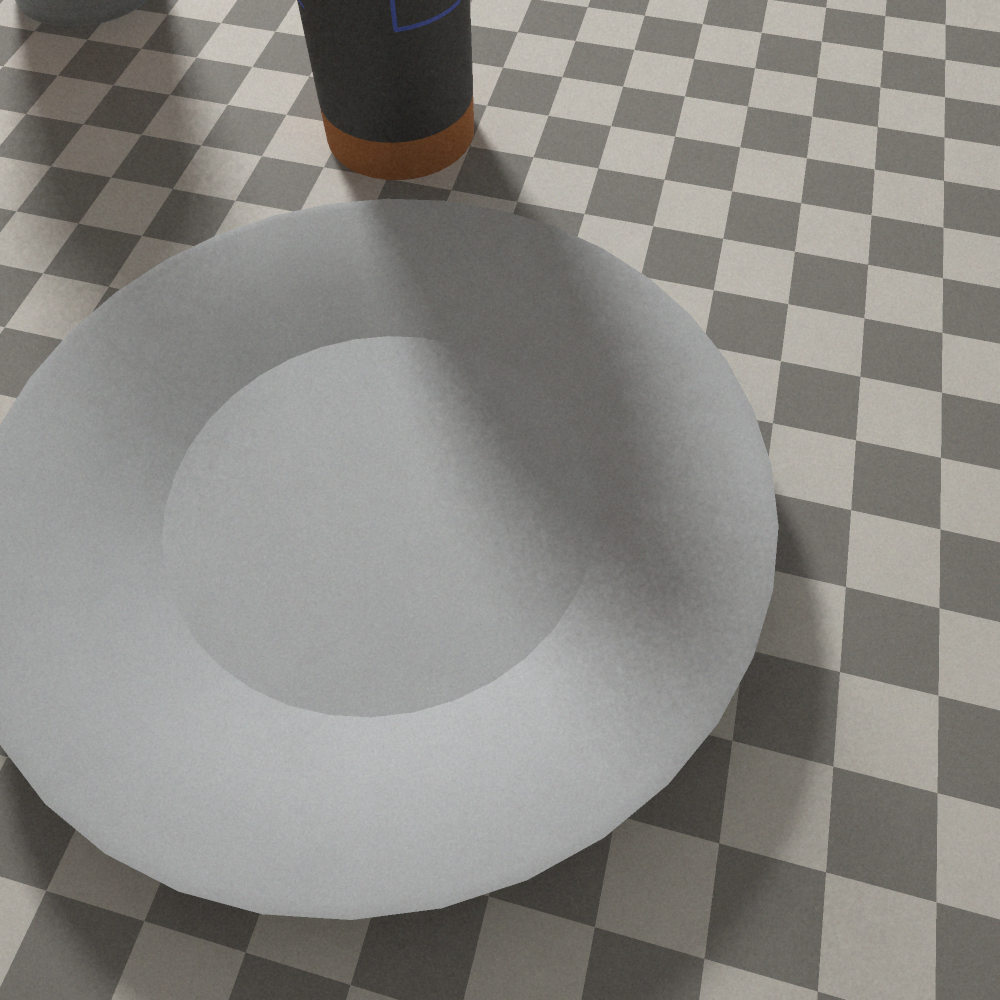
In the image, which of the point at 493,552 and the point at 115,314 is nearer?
the point at 493,552

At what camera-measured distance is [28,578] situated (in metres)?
0.203

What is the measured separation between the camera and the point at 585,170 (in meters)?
0.294

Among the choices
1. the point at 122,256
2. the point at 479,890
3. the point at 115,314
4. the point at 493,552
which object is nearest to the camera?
the point at 479,890

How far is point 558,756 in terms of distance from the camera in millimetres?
184

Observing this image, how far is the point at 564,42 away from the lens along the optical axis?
12.98 inches

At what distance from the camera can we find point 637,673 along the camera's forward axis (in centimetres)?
19.3

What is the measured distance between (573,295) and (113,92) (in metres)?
0.200

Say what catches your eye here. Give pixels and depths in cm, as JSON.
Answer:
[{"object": "plate", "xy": [375, 558], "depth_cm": 21.7}]

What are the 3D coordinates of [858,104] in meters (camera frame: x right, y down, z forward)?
(0.130, -0.144, 0.310)

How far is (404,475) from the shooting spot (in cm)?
22.9

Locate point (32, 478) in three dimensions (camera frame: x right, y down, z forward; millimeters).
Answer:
(-119, -5, 216)

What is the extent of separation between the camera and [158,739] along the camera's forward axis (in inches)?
7.36

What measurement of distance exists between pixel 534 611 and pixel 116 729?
9.8 cm

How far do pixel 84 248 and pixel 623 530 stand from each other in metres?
0.198

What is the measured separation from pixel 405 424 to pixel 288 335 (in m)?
0.047

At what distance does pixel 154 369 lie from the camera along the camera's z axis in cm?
23.8
